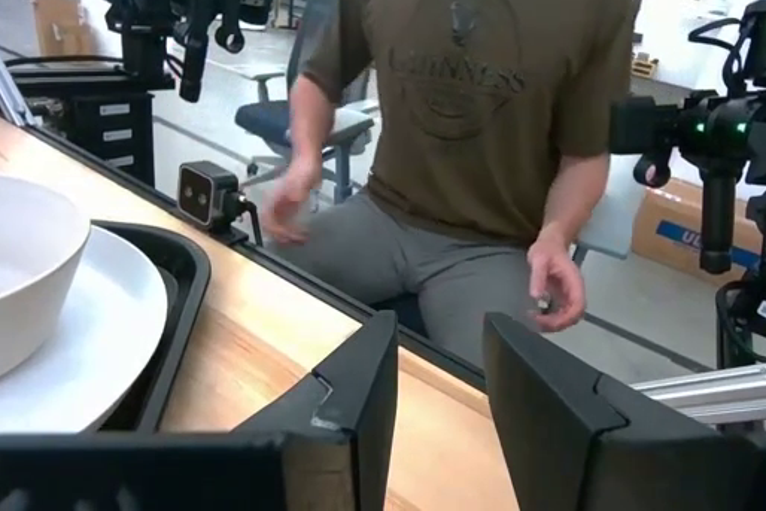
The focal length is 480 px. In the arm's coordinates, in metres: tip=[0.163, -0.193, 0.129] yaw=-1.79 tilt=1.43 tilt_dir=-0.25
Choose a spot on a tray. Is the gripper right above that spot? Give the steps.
Tray: at (179, 258)
Where the gripper would land: below the image
Error right in the image ≈ -0.144 m
Error up in the image ≈ 0.221 m
Image right, in the arm's axes = (cos(yaw), sin(yaw)) = (cos(-1.79), sin(-1.79)) = (-0.217, -0.976)
Image up, in the arm's axes = (-sin(yaw), cos(yaw)) = (0.976, -0.217)
Move = error right × image right + error up × image up = -0.144 × (-0.217, -0.976) + 0.221 × (0.976, -0.217) = (0.247, 0.093) m
Target = tip + move = (0.163, -0.193) + (0.247, 0.093) = (0.410, -0.100) m
Length of the move = √(0.247² + 0.093²) = 0.264 m
Lined up (within 0.02 m)? 0.264 ≥ 0.02, so no
